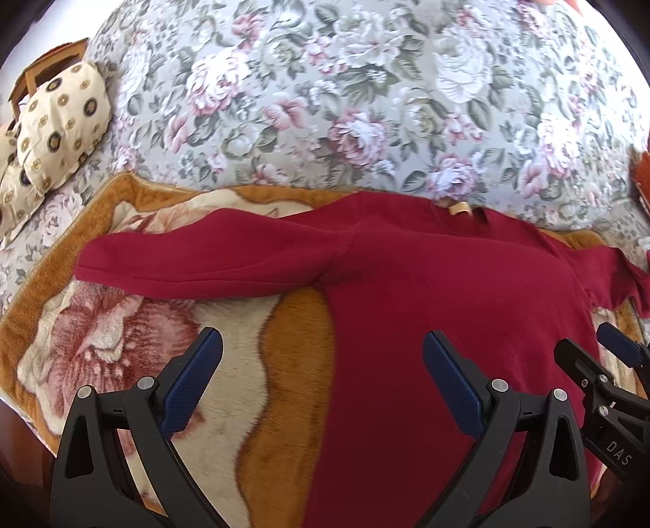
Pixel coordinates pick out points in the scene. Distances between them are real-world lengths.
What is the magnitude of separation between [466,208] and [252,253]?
0.999ft

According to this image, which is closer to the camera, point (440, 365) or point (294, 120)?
point (440, 365)

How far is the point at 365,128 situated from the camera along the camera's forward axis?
30.8 cm

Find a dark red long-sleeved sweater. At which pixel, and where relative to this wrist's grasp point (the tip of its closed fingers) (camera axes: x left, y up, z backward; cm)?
(427, 293), offset (-9.8, 1.0, -8.8)

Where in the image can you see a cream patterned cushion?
[61,126]

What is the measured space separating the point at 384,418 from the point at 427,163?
327 millimetres

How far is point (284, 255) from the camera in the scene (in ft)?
0.77

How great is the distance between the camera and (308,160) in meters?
0.34

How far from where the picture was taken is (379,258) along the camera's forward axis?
23.6 centimetres

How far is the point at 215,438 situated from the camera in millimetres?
149

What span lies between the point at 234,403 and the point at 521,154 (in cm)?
50.0

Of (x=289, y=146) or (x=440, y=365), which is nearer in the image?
(x=440, y=365)

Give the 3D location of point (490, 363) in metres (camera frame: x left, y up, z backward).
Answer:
(-0.151, -0.086, -0.174)

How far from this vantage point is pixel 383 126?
30.3cm

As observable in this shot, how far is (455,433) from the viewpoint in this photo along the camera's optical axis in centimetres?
14.0

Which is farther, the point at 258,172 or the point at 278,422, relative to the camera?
the point at 258,172

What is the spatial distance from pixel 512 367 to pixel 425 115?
0.33 m

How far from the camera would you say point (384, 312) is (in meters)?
0.21

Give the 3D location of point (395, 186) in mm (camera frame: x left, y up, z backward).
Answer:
(-110, 120, -349)
